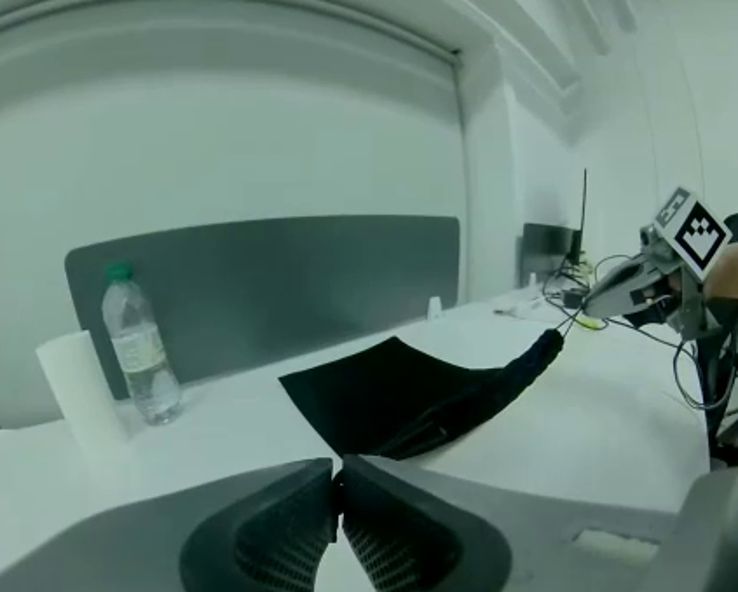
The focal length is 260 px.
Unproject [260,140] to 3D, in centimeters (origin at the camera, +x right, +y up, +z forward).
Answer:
(-26.8, 40.7, 60.4)

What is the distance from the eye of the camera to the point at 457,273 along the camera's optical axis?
71.0 centimetres

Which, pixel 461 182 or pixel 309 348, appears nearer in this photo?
pixel 309 348

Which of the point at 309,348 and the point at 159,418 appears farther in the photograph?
the point at 309,348

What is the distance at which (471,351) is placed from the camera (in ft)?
1.559

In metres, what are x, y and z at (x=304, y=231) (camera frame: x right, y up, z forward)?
(-0.109, 0.112, 0.440)

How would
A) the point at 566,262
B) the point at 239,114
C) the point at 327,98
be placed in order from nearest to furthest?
the point at 239,114 → the point at 327,98 → the point at 566,262

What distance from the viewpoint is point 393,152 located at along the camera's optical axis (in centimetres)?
85.0

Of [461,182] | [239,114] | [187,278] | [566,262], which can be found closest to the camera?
[187,278]

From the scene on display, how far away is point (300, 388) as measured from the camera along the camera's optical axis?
0.364m

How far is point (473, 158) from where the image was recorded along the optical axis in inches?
41.35

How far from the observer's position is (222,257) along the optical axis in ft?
1.202

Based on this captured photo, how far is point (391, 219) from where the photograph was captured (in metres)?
0.546

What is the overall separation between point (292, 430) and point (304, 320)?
0.219 m

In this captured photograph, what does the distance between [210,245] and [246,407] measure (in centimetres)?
24.6

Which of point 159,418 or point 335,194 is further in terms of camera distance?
point 335,194

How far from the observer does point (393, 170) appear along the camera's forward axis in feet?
2.817

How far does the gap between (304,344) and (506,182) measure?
3.248 feet

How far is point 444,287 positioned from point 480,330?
0.158 m

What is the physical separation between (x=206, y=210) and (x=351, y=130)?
488 millimetres

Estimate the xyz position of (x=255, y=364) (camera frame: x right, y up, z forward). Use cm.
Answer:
(-19.8, -11.8, 42.6)

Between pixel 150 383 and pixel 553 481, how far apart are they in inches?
18.50

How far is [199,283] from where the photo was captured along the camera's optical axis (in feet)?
1.153
